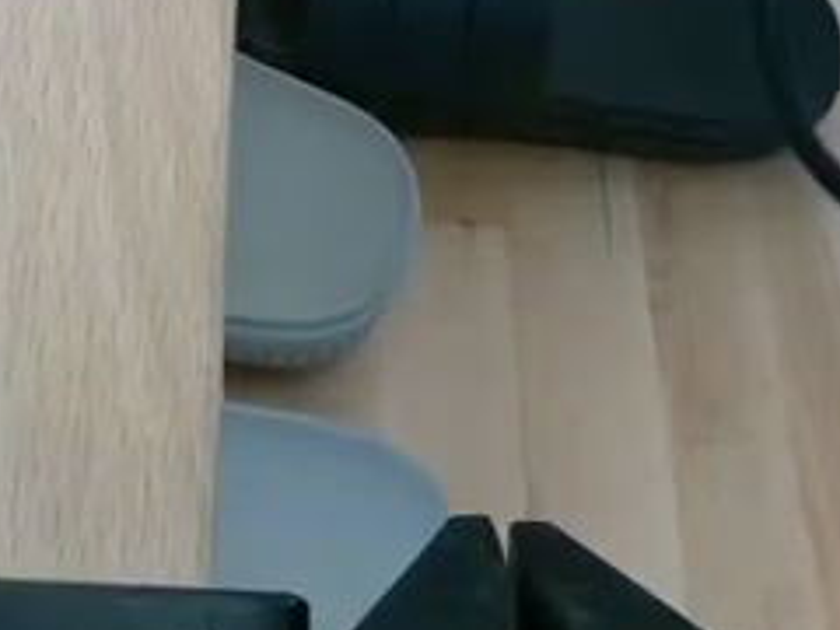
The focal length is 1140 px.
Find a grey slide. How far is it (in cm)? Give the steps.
Location: (327, 197)
Opposite edges: (318, 361), (328, 95)
Size in the image = sqrt((328 - 318)^2 + (361 - 95)^2) = 266 px
Real size ≈ 7.2 cm
Distance = focal length * real size / size in the image = 1140 * 7.2 / 266 = 30.9 cm
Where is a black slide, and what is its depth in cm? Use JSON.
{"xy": [505, 12], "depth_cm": 31.4}
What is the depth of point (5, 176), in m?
0.135
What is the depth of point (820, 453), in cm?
33.9
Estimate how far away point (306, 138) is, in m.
0.296
